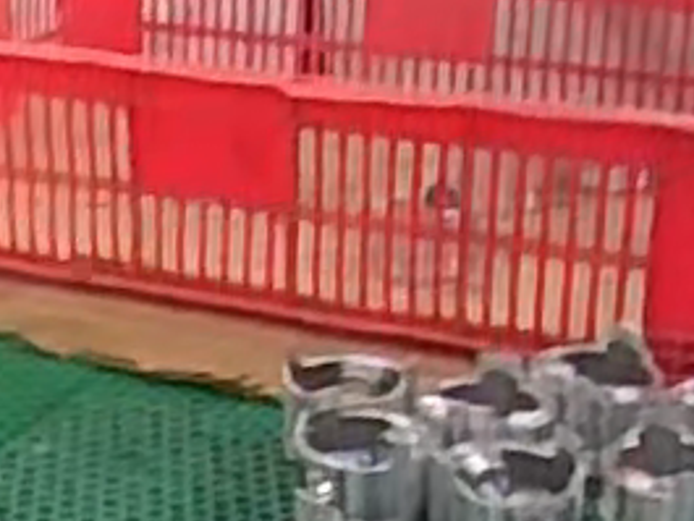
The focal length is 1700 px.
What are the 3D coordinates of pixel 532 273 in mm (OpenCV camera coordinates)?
(96, 7, 891)

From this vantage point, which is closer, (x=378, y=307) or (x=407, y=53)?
(x=378, y=307)

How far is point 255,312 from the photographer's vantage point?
3.141 feet

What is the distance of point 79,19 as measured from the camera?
4.280 feet

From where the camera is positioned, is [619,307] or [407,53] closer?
[619,307]

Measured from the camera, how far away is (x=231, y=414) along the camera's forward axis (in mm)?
858

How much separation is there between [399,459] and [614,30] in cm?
53.0

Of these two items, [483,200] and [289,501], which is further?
[483,200]

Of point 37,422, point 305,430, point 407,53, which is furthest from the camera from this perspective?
point 407,53

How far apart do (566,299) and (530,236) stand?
0.037 m

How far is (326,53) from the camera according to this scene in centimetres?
127.3

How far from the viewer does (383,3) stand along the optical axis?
1251mm

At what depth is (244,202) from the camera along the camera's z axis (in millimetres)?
931

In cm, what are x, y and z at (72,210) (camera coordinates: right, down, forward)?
(-16.1, -2.9, 98.8)

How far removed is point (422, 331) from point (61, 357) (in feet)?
0.657

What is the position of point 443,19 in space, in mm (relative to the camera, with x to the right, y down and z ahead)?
(69, -173, 1238)

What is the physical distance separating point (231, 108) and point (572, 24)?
0.367 meters

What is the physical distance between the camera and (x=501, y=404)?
0.789 m

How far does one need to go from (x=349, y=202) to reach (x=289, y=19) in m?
0.400

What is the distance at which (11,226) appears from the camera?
1012 mm

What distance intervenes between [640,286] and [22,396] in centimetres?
32.3

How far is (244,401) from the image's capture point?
0.871m

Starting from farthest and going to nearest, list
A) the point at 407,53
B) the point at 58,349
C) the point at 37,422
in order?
the point at 407,53, the point at 58,349, the point at 37,422
